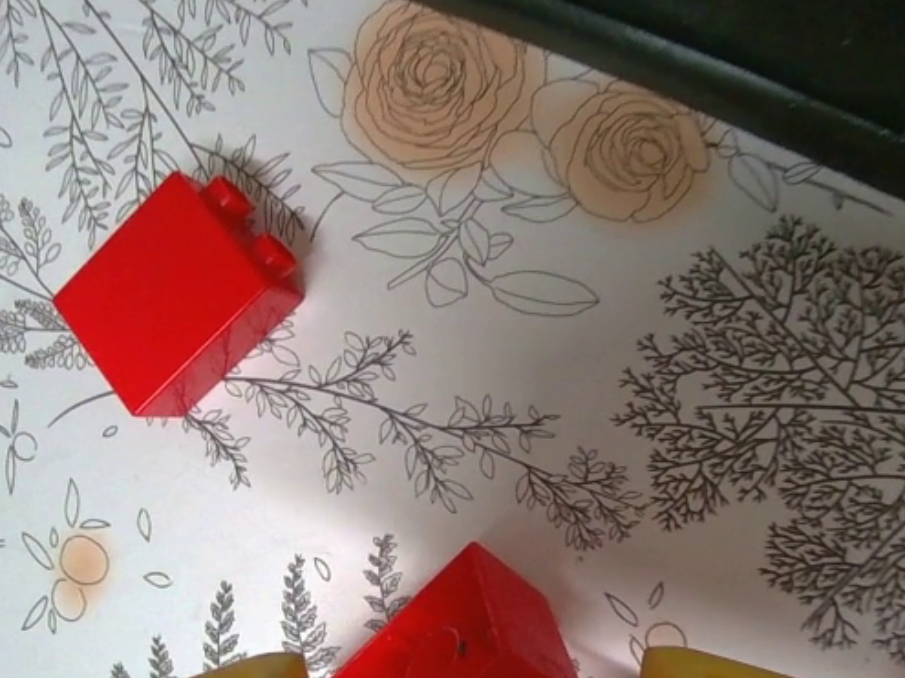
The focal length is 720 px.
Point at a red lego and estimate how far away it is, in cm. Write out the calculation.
Position in the image: (181, 291)
Opposite edges: (101, 368), (247, 227)
Span in pixels = √((247 − 101)² + (368 − 227)²) = 203 px
True span ≈ 4.0 cm
Depth = focal length × true span ÷ span in pixels = 720 × 4.0 ÷ 203 = 14.2 cm
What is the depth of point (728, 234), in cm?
12.7
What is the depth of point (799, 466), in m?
0.124
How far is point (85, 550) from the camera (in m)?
0.159
